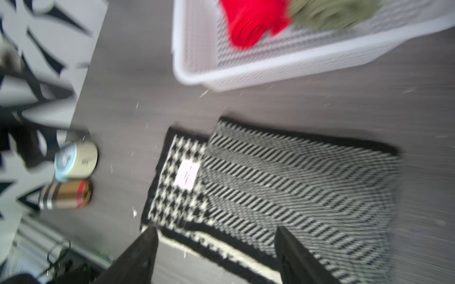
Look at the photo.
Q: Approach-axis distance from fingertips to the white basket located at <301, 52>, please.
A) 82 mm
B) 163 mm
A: B
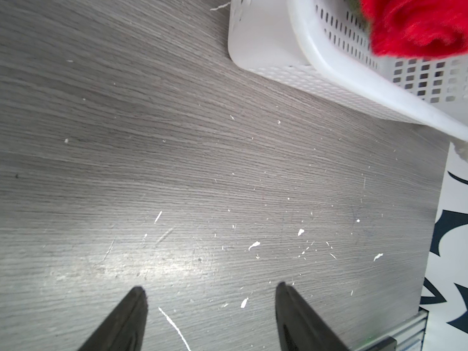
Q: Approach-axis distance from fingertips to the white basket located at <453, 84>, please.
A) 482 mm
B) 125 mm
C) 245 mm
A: C
